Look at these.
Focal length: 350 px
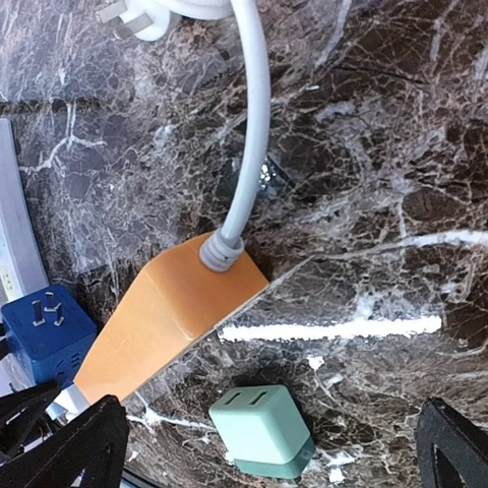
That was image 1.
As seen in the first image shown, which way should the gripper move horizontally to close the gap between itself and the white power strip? Left.
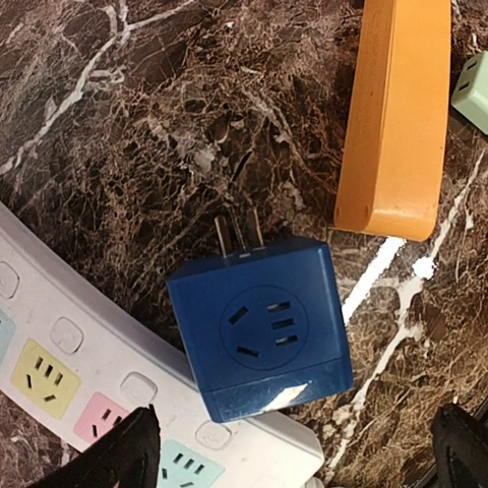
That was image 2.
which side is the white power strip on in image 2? Left.
